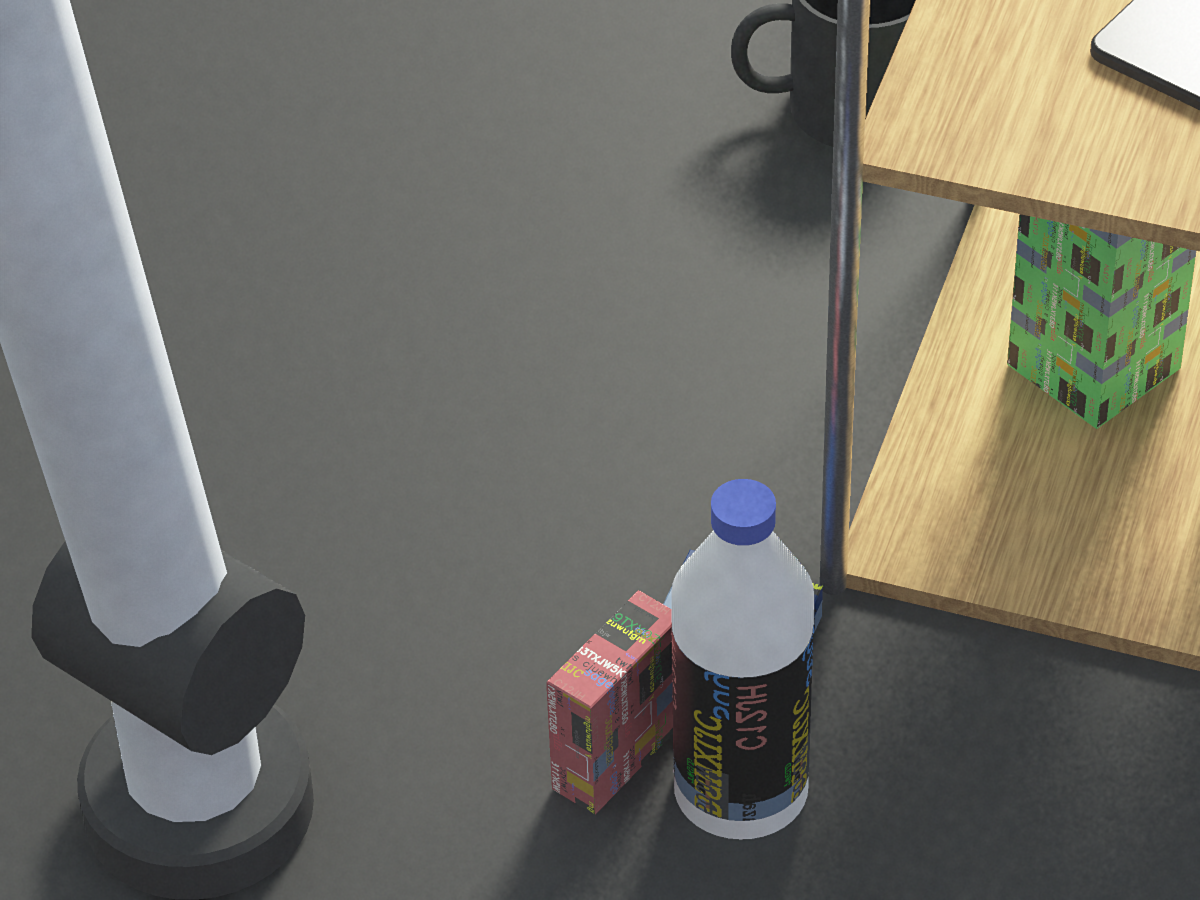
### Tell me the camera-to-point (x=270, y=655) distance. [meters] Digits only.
1.74

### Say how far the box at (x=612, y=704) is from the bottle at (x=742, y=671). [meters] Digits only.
0.09

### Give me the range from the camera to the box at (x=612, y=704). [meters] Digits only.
1.80

